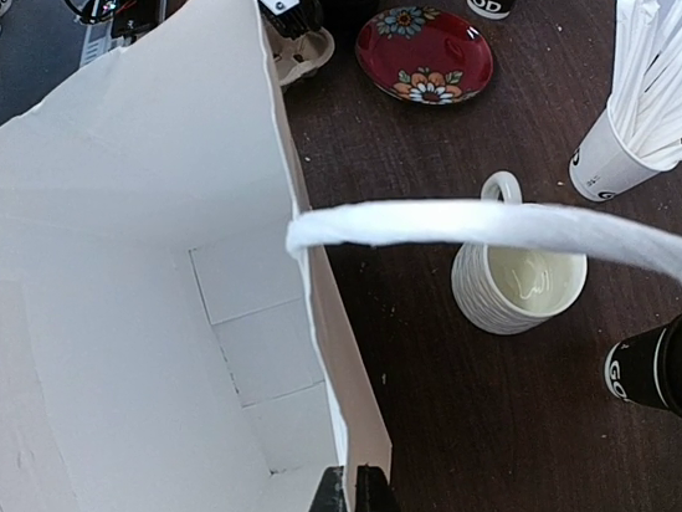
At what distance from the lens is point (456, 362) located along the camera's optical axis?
1.180ft

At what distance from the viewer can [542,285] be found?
0.359 m

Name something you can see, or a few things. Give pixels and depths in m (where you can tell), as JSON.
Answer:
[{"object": "mug", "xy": [518, 283], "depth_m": 0.370}, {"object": "paper bag", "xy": [132, 277]}]

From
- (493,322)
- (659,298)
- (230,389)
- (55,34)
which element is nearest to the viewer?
(230,389)

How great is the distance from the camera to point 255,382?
0.332m

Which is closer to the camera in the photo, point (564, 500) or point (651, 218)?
point (564, 500)

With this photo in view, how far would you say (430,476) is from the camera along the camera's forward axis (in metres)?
0.333

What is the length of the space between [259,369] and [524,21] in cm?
53.2

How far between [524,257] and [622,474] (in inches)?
9.93

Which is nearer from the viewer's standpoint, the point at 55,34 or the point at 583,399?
the point at 583,399

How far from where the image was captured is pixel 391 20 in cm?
45.0

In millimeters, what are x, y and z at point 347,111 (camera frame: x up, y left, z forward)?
(153, -6, 430)

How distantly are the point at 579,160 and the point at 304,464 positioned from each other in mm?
391

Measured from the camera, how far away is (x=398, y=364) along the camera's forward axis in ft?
1.183

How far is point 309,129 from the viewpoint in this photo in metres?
0.424

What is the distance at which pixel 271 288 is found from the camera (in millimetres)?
352

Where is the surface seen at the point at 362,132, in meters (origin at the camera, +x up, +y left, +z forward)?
(0.127, -0.022, 0.422)

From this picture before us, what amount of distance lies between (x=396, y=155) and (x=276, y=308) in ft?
0.633
